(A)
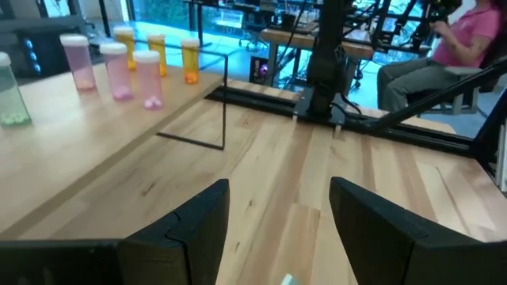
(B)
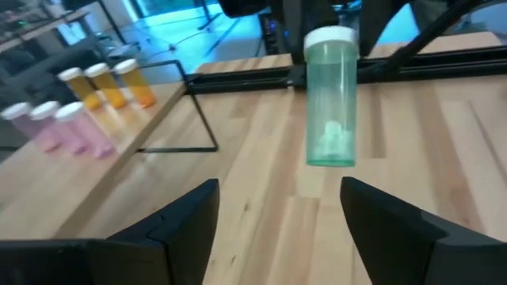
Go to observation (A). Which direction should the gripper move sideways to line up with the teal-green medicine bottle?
Left.

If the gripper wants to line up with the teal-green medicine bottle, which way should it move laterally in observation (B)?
Right.

